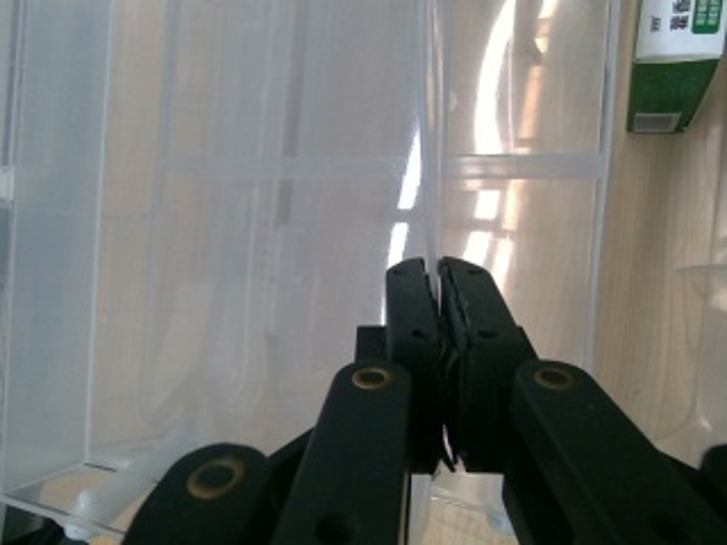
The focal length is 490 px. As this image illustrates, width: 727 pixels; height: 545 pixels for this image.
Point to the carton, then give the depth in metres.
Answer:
(680, 55), 0.166 metres

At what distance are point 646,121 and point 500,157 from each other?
0.249 feet

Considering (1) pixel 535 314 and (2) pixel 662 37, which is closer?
(2) pixel 662 37

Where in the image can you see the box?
[276, 228]

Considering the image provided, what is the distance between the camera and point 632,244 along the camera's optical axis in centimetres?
25.4

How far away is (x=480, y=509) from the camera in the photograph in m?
0.283

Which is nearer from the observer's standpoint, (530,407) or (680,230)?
(530,407)

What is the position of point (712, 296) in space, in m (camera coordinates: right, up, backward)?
(0.174, -0.012, -0.238)

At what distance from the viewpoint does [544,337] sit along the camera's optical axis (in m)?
0.272

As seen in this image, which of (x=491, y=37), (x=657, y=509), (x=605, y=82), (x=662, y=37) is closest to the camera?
(x=657, y=509)

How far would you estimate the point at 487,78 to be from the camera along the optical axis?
0.931 ft

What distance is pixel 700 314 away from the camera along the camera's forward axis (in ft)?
0.787

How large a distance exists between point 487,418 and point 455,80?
0.254 m

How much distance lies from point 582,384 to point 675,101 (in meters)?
0.191

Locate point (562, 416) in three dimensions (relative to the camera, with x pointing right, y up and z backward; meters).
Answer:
(0.026, -0.019, -0.063)

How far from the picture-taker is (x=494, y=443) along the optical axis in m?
0.080

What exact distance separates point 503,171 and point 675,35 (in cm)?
12.1

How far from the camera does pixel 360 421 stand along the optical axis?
0.064m

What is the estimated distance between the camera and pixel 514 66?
0.278 meters
